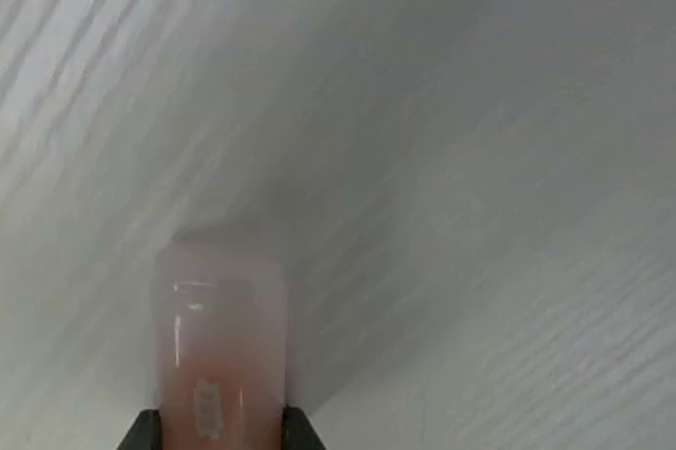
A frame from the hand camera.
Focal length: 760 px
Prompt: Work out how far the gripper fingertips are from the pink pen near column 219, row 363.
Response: 1.6 cm

